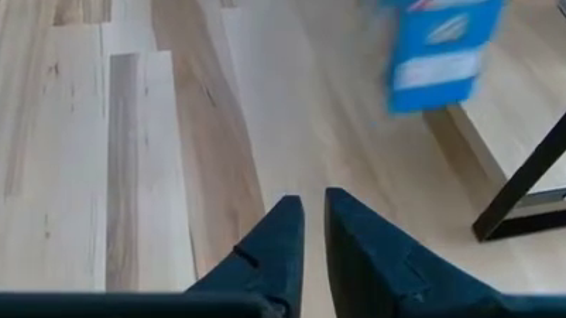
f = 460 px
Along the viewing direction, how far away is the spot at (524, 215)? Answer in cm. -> Roughly 27.6 centimetres.
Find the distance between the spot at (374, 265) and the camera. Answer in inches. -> It's roughly 2.7 inches from the lens.
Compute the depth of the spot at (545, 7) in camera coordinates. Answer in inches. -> Its depth is about 13.3 inches.
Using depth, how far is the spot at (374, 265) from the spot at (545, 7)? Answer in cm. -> I'd say 35.1 centimetres.
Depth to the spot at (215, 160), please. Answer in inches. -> Around 11.2 inches.
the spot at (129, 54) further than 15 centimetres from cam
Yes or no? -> Yes.
